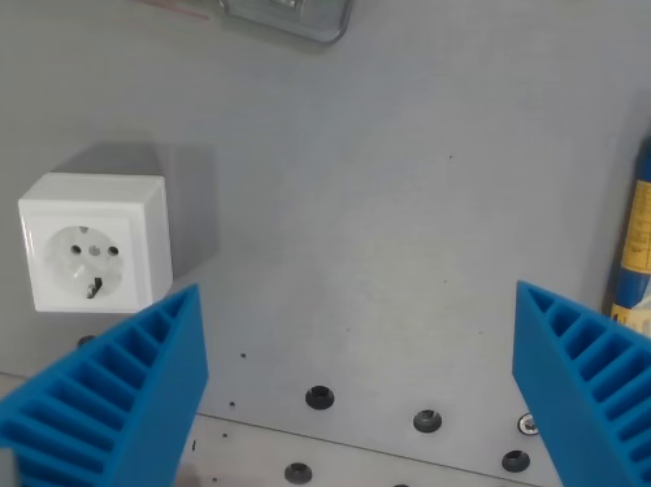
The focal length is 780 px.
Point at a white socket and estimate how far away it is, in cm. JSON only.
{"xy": [96, 237], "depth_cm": 40.7}
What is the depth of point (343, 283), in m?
0.457
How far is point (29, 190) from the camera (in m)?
0.403
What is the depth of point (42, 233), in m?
0.394
